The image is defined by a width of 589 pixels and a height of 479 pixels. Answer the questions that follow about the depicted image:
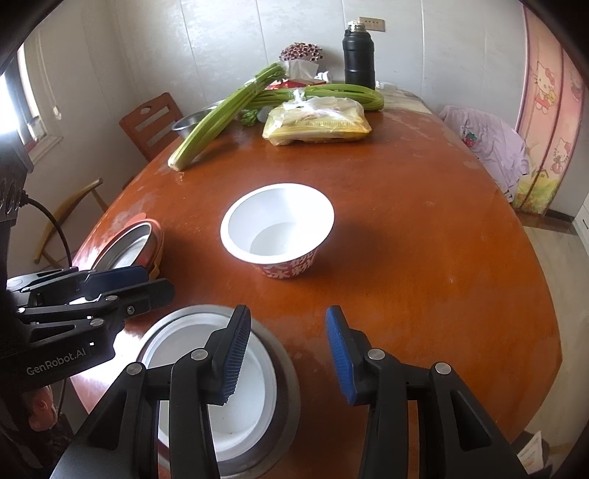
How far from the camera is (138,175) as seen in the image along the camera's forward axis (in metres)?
0.49

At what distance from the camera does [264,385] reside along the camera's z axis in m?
0.12

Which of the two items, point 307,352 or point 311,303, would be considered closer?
point 307,352

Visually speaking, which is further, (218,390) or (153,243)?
(153,243)

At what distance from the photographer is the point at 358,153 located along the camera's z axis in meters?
0.38

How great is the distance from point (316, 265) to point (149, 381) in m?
0.20

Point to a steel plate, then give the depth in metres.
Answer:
(127,247), 0.280 metres

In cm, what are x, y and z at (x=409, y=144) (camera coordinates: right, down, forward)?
(25.0, -22.7, 39.4)

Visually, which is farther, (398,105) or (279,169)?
(398,105)

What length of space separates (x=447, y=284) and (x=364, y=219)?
129 millimetres

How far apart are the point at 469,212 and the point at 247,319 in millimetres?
335

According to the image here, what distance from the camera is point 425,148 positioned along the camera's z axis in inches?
14.96

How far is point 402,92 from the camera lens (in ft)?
2.34

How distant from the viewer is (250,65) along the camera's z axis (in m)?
0.86

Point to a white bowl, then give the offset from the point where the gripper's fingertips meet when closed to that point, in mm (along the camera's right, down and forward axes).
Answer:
[243, 402], offset (-39, 84, 21)

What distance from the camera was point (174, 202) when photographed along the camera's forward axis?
35.6cm

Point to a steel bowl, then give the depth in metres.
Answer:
(288, 405), 0.118 metres

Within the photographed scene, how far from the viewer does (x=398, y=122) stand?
479 millimetres

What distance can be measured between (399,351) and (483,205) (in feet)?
0.94

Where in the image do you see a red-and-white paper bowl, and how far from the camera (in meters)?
(278, 227), 0.267 meters

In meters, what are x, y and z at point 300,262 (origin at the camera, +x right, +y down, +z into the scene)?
(0.009, 0.010, 0.207)
